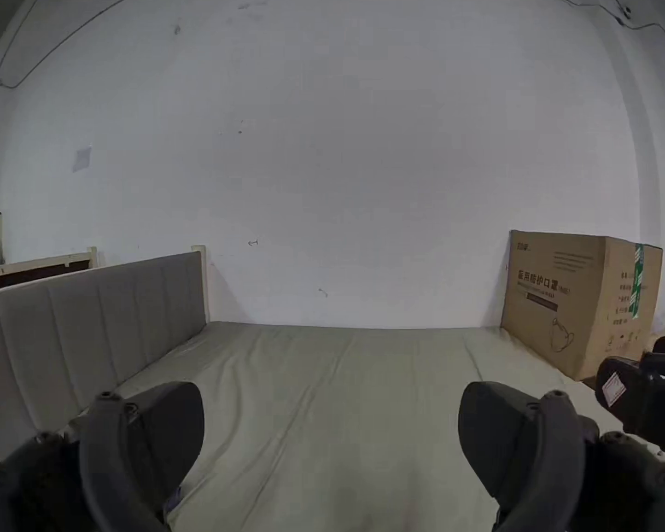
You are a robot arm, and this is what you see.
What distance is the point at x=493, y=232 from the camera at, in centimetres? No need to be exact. About 110 cm
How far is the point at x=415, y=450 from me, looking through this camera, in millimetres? About 440 mm
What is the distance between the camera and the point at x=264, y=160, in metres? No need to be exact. About 1.11 m
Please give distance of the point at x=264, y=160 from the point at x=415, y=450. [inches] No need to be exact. About 47 in
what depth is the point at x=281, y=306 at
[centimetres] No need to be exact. About 120 cm
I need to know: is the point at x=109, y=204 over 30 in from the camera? Yes
